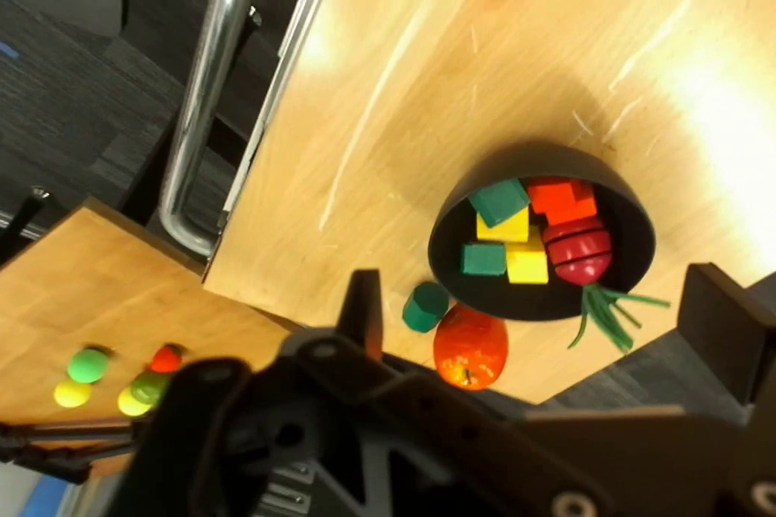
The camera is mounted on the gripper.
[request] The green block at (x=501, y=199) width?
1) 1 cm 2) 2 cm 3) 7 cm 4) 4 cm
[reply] 4
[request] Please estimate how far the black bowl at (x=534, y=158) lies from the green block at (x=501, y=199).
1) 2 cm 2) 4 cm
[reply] 2
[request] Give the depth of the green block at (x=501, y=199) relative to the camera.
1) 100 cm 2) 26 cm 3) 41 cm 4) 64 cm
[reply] 3
